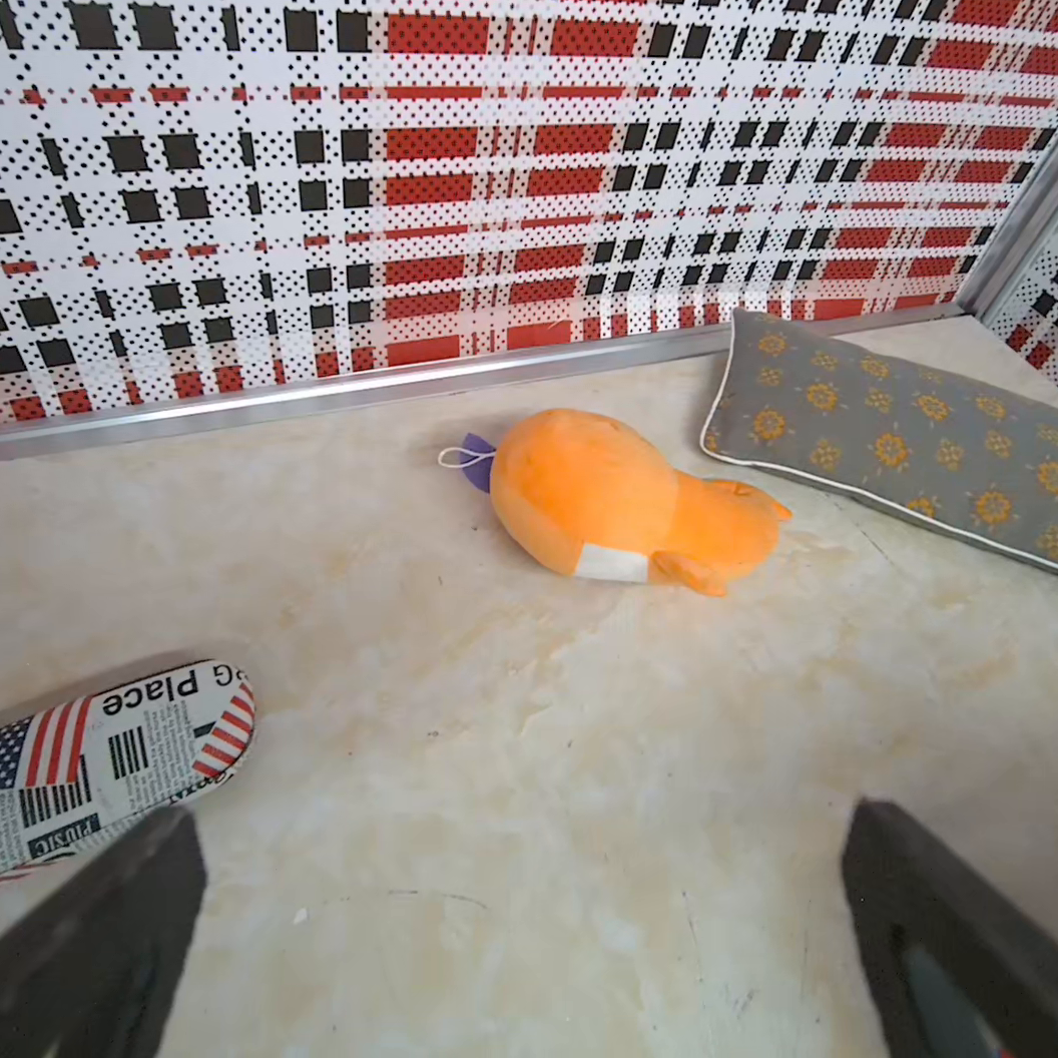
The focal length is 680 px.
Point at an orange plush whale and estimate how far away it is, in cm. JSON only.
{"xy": [592, 499], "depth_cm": 39.9}
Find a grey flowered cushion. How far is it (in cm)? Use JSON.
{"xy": [953, 453], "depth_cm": 52.1}
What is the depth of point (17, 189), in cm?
40.7
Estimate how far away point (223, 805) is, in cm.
33.9
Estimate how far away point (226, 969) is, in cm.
29.7
